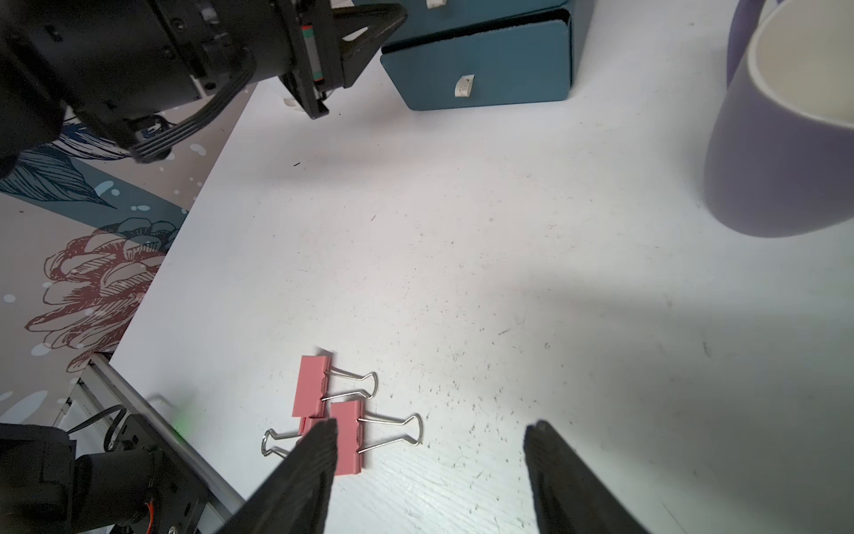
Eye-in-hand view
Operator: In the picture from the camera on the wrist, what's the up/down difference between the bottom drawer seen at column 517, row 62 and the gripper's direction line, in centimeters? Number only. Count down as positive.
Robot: -11.9
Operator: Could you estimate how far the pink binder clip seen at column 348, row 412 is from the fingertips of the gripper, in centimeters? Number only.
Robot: 18.6
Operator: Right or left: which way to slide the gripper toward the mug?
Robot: right
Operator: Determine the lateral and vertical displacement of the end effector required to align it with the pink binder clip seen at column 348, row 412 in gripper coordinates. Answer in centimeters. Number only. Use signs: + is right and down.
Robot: [-6.9, 13.1]
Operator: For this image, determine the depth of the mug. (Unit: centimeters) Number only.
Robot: 14.3
